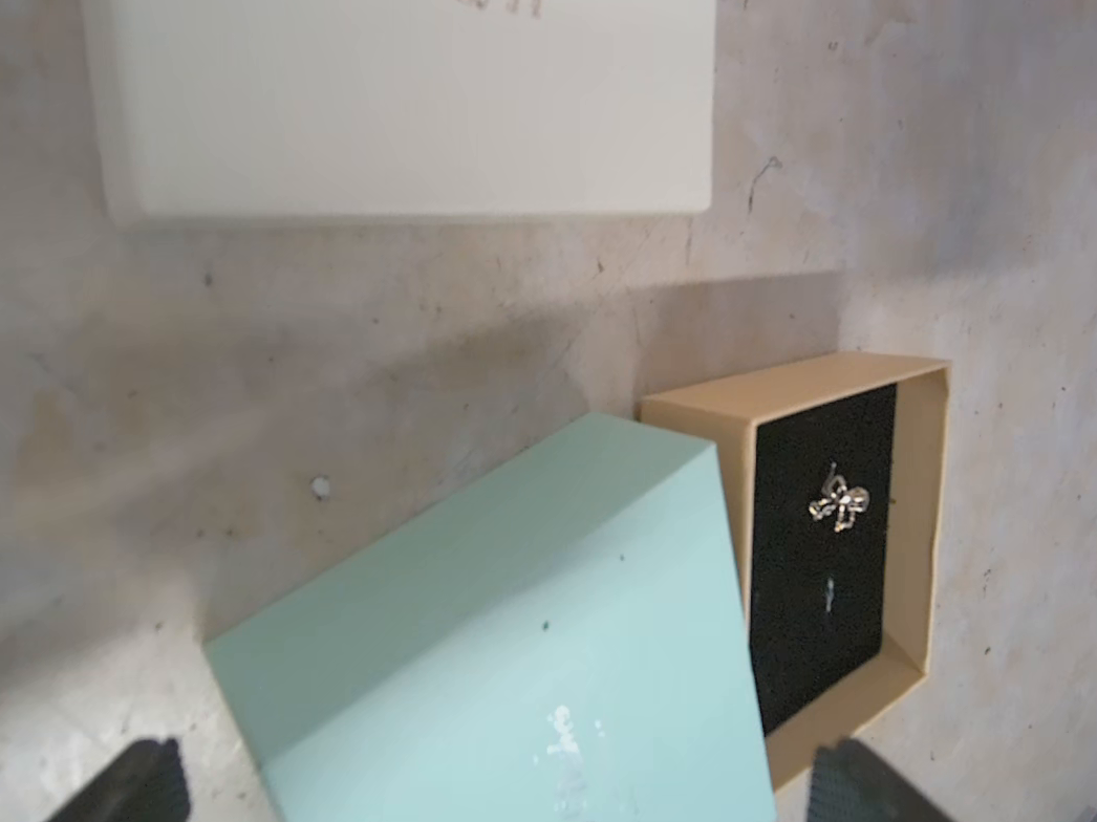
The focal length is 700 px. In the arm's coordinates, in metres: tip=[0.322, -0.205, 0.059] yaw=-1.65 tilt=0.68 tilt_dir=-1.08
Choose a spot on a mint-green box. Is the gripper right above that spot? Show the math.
Mint-green box: pixel (492, 678)
Where the gripper would land: (443, 727)
Gap right in the picture ≈ 0.009 m
Gap up in the picture ≈ 0.004 m
Picture right, in the arm's axes = (cos(yaw), sin(yaw)) = (cos(-1.65), sin(-1.65)) = (-0.079, -0.997)
Picture up, in the arm's axes = (-sin(yaw), cos(yaw)) = (0.997, -0.079)
Move = gap right · picture right + gap up · picture up = 0.009 · (-0.079, -0.997) + 0.004 · (0.997, -0.079) = (0.003, -0.009) m
Goal = tip + move = (0.322, -0.205) + (0.003, -0.009) = (0.325, -0.214) m
Length of the move = √(0.003² + (-0.009)²) = 0.009 m
Lined up (within 0.02 m)? 0.009 < 0.02, so yes
